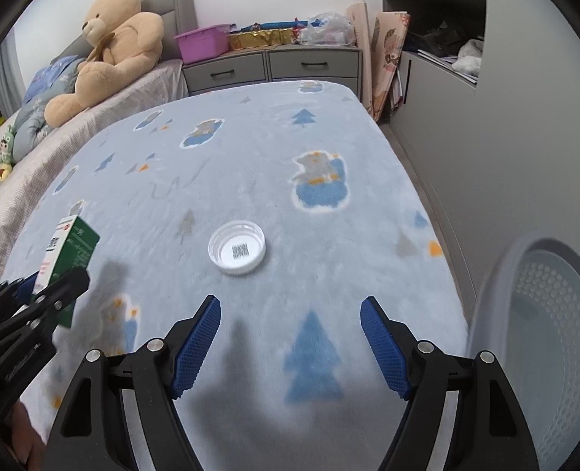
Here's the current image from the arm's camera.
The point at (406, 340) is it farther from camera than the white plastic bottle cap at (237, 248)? no
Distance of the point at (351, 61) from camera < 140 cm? yes
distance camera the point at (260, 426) about 9.3 cm
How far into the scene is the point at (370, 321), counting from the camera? about 10.1 cm
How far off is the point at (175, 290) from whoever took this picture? about 14.9 cm
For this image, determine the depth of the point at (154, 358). about 6.2 cm
